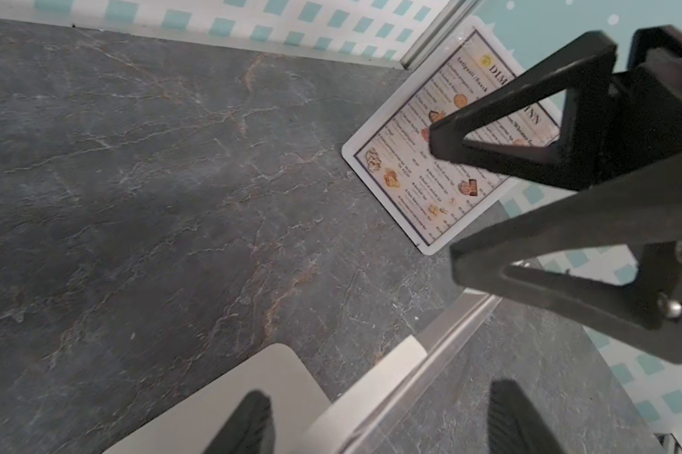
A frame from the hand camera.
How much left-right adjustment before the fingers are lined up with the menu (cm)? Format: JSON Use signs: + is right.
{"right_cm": 6.9}

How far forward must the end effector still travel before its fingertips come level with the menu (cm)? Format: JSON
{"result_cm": 39.6}

